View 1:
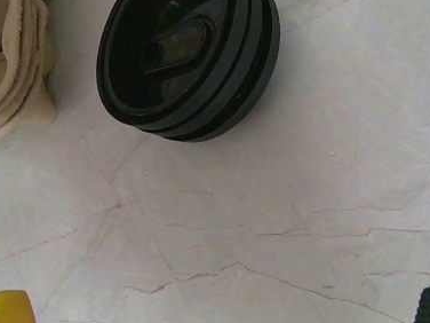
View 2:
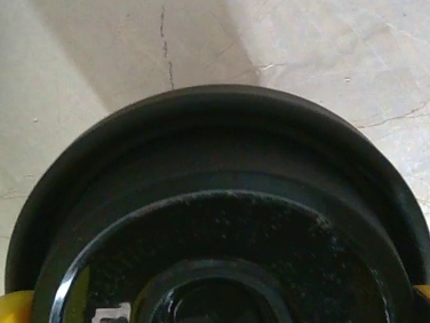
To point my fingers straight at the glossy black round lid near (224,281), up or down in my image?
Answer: To face the glossy black round lid near (224,281) head-on, the arm should shift in its camera frame up.
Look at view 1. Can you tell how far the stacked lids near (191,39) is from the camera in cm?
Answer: Seen from the camera, the stacked lids near (191,39) lies at a depth of 21.2 centimetres.
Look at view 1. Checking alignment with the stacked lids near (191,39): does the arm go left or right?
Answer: In the photo, the stacked lids near (191,39) is found to the left of the gripper.
